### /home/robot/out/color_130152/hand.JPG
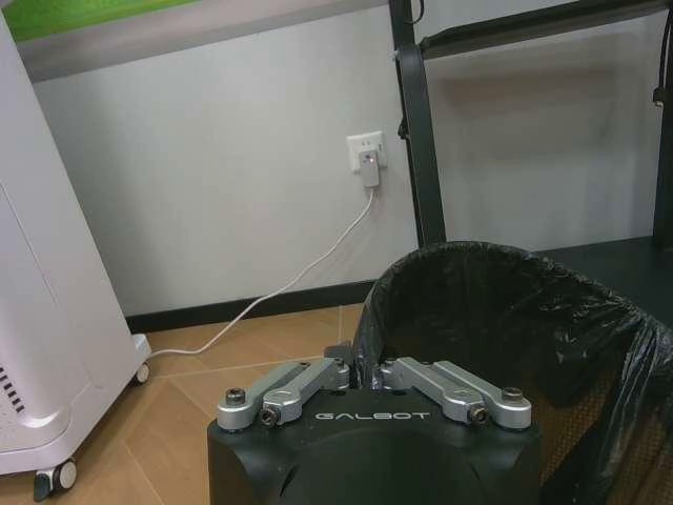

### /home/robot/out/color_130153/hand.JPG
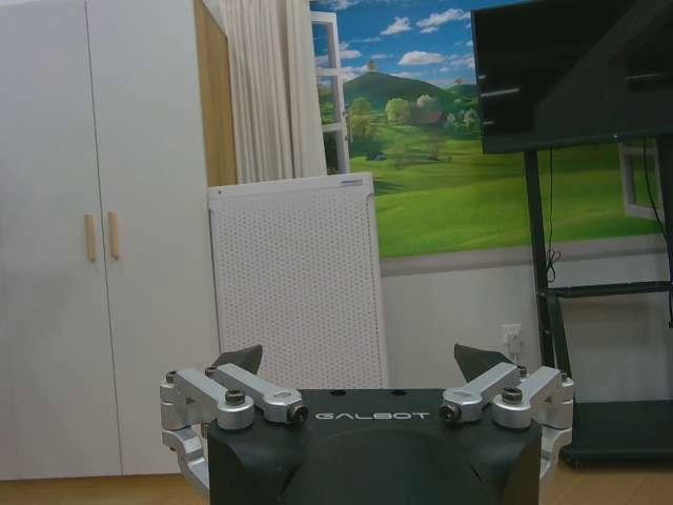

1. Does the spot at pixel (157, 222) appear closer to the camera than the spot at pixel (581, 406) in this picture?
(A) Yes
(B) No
A
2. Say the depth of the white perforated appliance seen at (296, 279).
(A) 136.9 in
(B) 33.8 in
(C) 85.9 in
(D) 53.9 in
D
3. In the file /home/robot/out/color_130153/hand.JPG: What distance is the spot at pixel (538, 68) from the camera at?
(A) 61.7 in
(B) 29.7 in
A
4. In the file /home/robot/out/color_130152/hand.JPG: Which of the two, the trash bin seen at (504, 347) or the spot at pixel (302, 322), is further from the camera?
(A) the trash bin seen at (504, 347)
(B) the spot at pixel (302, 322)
B
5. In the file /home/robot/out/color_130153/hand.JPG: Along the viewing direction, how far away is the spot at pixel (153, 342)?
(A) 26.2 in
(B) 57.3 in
B
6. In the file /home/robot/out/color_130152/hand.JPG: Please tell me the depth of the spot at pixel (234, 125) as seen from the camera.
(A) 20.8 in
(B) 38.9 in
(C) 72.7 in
B
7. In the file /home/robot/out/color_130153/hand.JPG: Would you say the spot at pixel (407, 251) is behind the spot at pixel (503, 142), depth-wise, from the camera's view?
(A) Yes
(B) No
A
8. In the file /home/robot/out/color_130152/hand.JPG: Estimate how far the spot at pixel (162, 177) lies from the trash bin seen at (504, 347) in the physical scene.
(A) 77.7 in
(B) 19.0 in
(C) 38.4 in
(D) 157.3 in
C
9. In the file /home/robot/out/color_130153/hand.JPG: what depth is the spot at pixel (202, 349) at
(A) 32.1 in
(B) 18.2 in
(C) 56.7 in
C
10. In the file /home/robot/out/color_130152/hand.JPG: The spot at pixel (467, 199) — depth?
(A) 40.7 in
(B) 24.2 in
A
